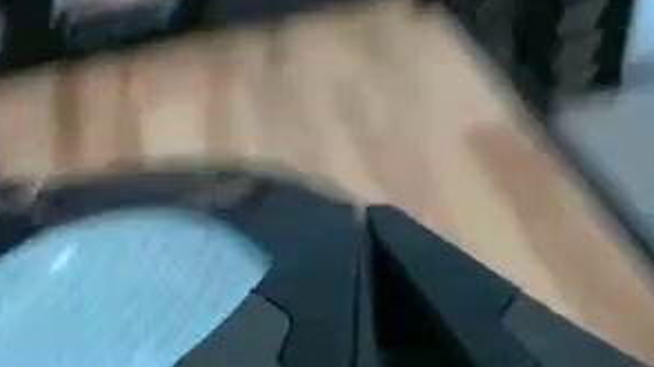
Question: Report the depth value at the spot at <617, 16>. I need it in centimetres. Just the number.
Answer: 76.0

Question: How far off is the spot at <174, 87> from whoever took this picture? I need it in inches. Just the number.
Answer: 25.5

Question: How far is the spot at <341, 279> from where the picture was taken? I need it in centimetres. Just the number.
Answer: 7.9

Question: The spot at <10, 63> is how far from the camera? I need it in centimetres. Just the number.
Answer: 66.3

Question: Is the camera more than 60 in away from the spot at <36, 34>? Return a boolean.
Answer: false

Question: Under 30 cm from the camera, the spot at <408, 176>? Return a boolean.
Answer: false

